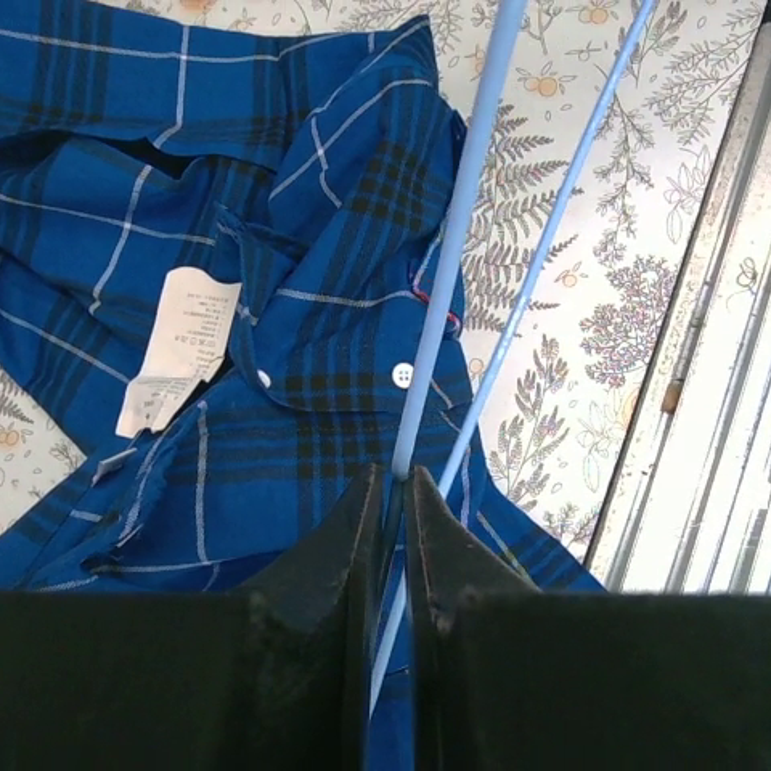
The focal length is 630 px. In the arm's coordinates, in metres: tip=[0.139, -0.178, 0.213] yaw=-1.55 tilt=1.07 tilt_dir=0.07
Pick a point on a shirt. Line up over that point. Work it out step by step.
Shirt: at (85, 148)
Where the gripper would land: (434, 497)
Offset right in the picture ≈ -0.180 m
Offset up in the picture ≈ 0.183 m
Picture right, in the arm's axes = (cos(yaw), sin(yaw)) = (cos(-1.55), sin(-1.55)) = (0.021, -1.000)
Picture up, in the arm's axes = (-sin(yaw), cos(yaw)) = (1.000, 0.021)
Move = offset right × picture right + offset up × picture up = -0.180 × (0.021, -1.000) + 0.183 × (1.000, 0.021) = (0.179, 0.184) m
Goal = tip + move = (0.139, -0.178) + (0.179, 0.184) = (0.318, 0.006) m
Distance to move = √(0.179² + 0.184²) = 0.257 m
Lined up already (within 0.02 m)? 0.257 ≥ 0.02, so no
